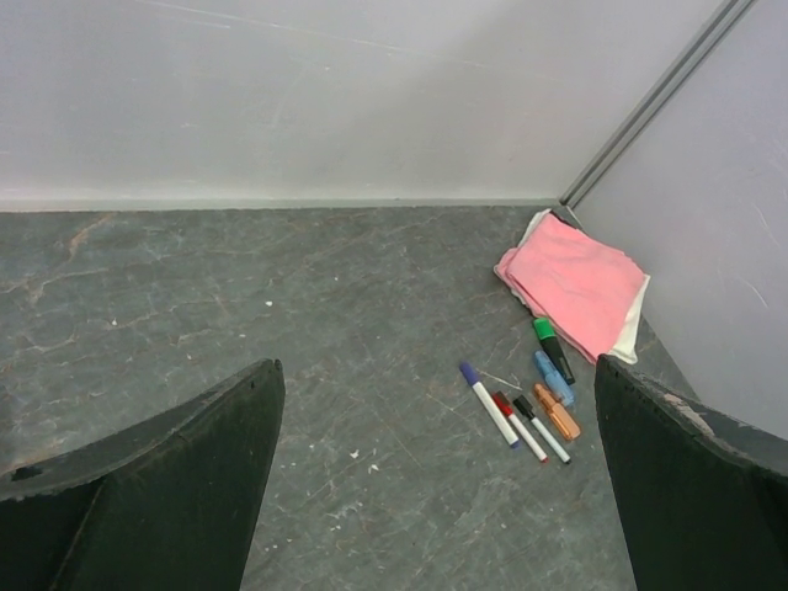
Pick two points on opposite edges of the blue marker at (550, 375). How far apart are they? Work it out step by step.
Actual size ≈ 8.6 cm
Edges: (534, 353), (571, 404)
Apparent size = √((571 - 534)² + (404 - 353)²) = 63 px
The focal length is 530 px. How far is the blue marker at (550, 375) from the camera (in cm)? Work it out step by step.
Depth = focal length × actual size / apparent size = 530 × 8.6 / 63 = 72.3 cm
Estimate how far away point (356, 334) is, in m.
0.65
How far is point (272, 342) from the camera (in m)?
0.60
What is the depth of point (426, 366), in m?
0.67
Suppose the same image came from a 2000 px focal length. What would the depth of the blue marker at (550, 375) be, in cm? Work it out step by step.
Depth = focal length × actual size / apparent size = 2000 × 8.6 / 63 = 273.0 cm
